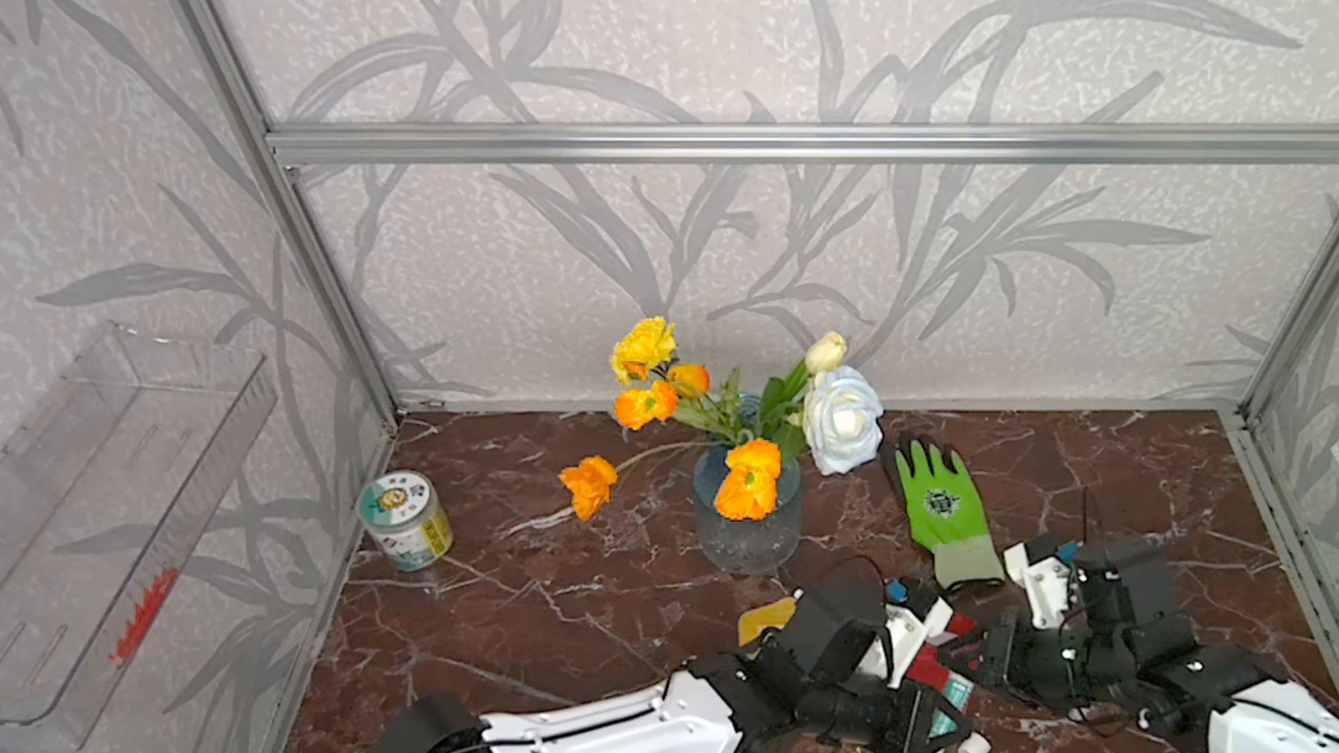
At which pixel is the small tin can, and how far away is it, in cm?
(404, 511), 101.9 cm
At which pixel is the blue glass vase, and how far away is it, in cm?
(731, 547), 108.3 cm
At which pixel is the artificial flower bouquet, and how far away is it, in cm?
(826, 406), 74.5 cm
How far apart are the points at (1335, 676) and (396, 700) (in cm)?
101.7
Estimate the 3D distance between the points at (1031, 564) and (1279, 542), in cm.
50.6
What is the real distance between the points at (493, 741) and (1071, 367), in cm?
97.5
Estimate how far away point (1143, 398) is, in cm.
128.0
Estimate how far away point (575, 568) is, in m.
1.074
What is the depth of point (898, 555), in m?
1.085
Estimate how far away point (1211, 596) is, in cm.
104.7
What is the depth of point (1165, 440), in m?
1.204
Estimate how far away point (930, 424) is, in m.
1.218
